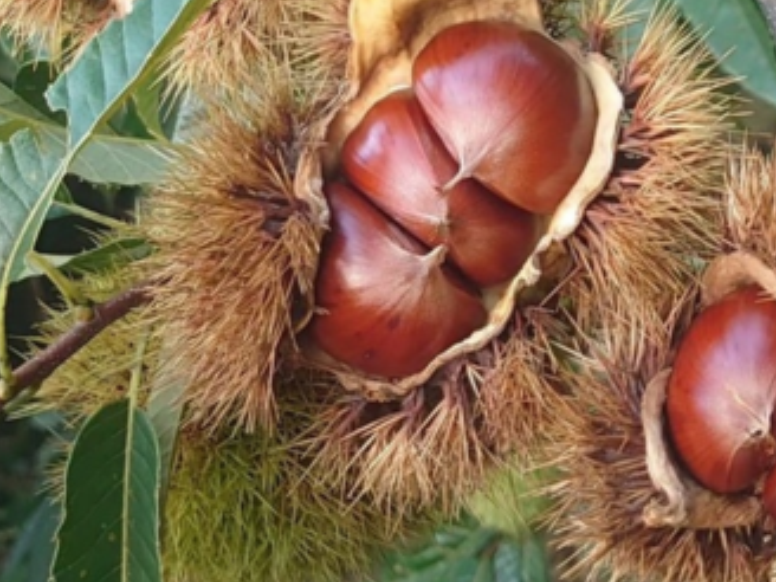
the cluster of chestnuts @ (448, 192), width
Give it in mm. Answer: 31 mm
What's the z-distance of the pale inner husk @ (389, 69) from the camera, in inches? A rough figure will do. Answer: 13 in
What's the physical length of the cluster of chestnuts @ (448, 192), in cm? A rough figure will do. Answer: 5 cm
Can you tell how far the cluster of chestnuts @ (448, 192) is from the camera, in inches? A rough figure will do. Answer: 12 in
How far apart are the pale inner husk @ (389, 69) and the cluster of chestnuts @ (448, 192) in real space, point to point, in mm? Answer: 26 mm
